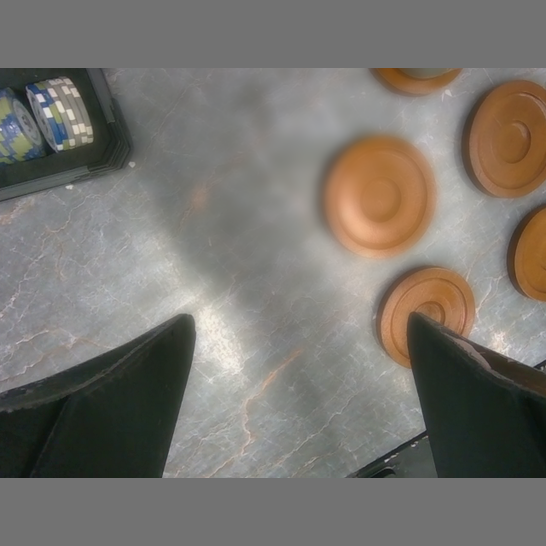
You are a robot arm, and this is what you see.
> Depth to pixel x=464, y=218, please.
Roughly 36 cm from the viewpoint.
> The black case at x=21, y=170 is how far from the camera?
Somewhere near 24 cm.
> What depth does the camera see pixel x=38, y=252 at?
30 cm.
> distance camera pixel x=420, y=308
I'd say 36 cm.
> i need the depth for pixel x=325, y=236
Close to 34 cm.
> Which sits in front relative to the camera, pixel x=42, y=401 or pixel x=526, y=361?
The nearer one is pixel x=42, y=401.
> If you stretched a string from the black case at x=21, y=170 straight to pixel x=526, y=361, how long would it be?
Roughly 52 cm in a straight line.
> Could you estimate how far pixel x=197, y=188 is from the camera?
About 31 cm from the camera.
